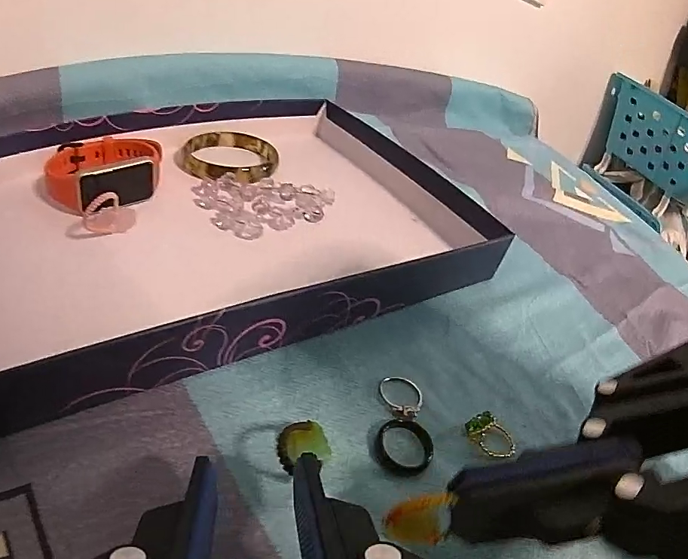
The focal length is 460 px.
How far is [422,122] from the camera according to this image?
1.700 feet

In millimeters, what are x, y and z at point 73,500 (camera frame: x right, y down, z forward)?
(-79, 65, 109)

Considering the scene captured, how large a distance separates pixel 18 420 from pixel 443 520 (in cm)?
13.5

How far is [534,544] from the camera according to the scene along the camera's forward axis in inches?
5.55

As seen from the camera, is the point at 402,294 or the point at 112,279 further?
the point at 402,294

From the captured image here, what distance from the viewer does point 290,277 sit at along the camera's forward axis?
213mm

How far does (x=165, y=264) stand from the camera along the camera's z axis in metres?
0.197

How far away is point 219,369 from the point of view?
164 millimetres

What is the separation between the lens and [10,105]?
260mm

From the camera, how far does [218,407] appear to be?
0.151 m

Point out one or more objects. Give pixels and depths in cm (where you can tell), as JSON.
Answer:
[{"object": "teal cloth", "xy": [512, 334], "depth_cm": 23.0}, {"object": "green-stone ring", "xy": [303, 444]}, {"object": "gold ring", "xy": [491, 437]}]

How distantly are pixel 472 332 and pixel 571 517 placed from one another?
12.8 cm

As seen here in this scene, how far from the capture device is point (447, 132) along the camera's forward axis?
0.446 meters

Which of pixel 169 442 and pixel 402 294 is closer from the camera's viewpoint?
pixel 169 442

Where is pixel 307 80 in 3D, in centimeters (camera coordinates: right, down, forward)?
(-2.6, -18.9, 40.9)

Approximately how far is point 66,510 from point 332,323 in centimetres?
12.3

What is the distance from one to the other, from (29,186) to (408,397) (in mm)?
233

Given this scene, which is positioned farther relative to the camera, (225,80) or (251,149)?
(225,80)
